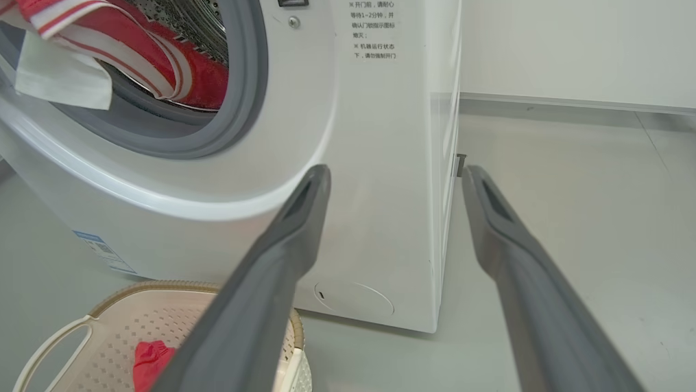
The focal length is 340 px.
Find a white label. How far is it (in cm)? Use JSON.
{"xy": [60, 76], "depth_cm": 25.4}
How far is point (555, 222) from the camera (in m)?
0.633
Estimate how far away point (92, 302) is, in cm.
57.8
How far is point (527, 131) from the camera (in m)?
0.862
